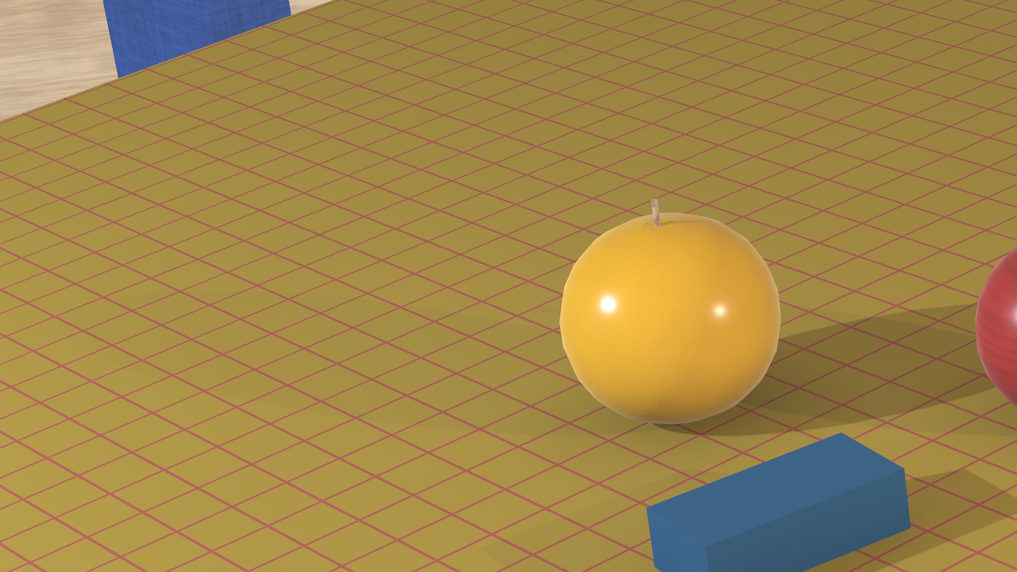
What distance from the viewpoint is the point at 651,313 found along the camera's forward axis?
1.238 m

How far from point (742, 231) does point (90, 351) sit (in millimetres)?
284

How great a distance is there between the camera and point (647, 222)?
126.8cm

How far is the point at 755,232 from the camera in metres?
1.444

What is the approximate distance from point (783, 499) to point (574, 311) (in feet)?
0.448

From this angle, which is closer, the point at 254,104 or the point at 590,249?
the point at 590,249

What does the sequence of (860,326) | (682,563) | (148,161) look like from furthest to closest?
(148,161)
(860,326)
(682,563)

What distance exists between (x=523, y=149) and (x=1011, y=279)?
0.409 m

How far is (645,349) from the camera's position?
1.240 metres

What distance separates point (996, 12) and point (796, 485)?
0.546 metres

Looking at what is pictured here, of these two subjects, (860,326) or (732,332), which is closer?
(732,332)

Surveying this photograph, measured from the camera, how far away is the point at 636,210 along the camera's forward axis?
4.878ft

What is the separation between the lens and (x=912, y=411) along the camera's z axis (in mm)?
1264

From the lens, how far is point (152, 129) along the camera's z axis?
65.96 inches

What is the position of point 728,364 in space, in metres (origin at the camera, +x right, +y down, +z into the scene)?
(0.082, 0.029, 1.246)

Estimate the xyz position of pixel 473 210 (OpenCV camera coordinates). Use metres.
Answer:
(-0.016, -0.034, 1.514)

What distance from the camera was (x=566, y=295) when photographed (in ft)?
4.163
